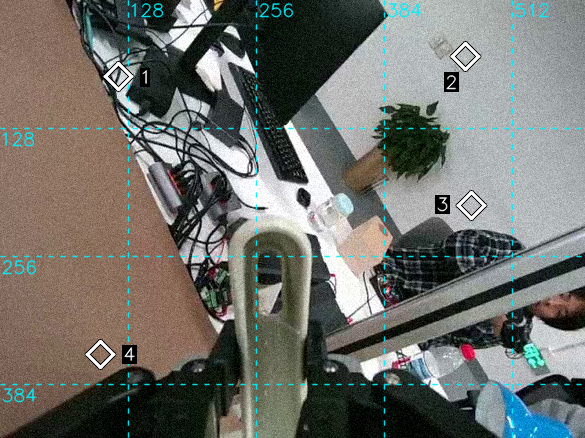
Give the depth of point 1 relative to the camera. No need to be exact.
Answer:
0.7 m
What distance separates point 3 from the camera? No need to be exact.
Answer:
3.0 m
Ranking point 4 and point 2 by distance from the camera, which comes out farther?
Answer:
Point 2
